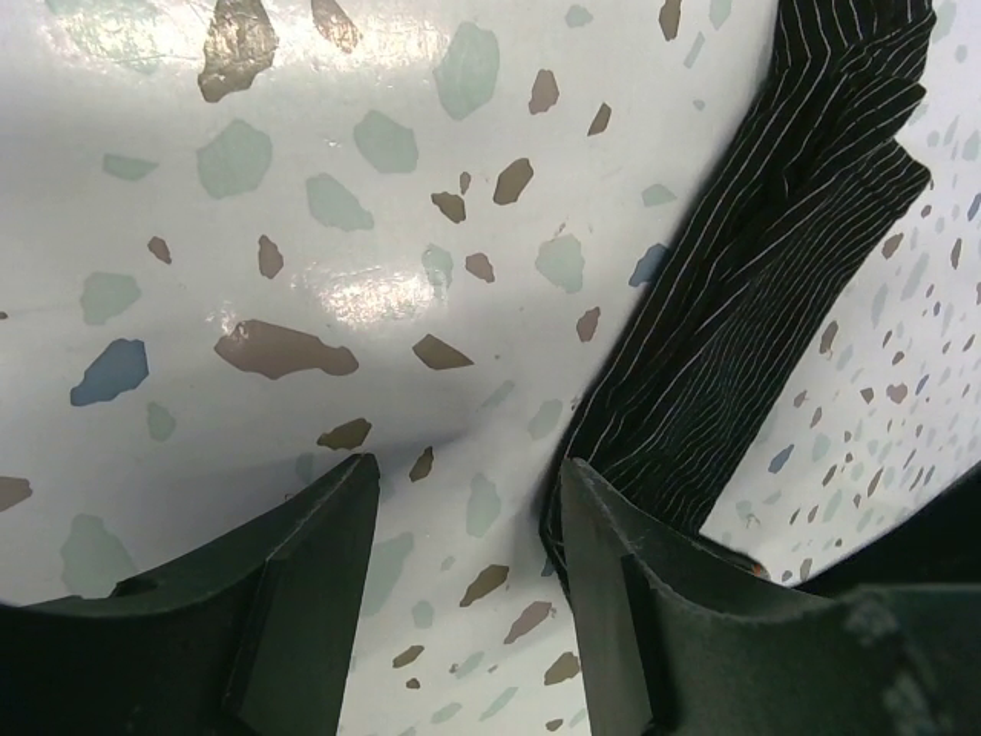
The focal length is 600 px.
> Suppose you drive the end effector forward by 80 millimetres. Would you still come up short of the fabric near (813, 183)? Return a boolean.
true
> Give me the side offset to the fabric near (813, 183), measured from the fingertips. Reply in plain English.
Roughly 117 millimetres right for the fabric near (813, 183).
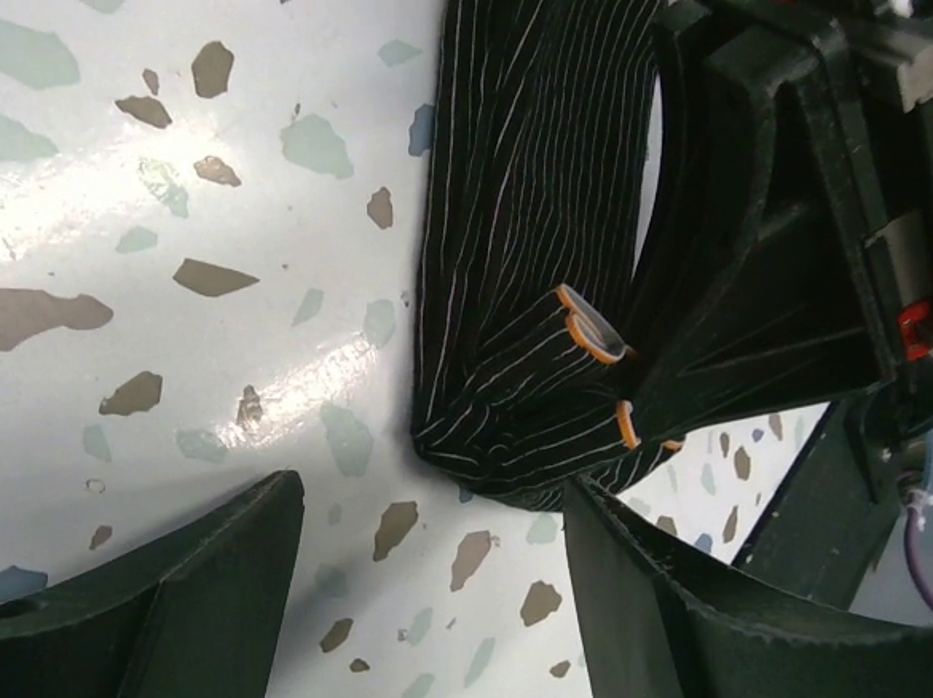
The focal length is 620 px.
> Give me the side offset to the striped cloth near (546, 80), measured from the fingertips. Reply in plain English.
Roughly 34 millimetres right for the striped cloth.
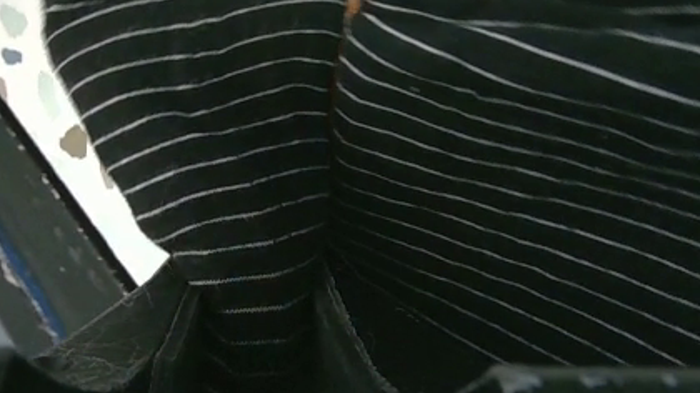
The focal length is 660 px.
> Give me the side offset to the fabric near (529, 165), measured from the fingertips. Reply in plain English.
Roughly 42 millimetres right for the fabric near (529, 165).
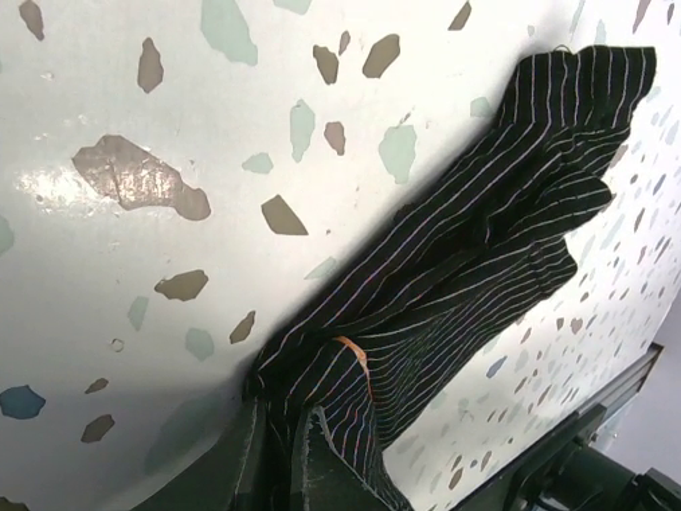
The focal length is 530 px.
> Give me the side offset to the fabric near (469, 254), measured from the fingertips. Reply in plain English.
Roughly 59 millimetres right for the fabric.
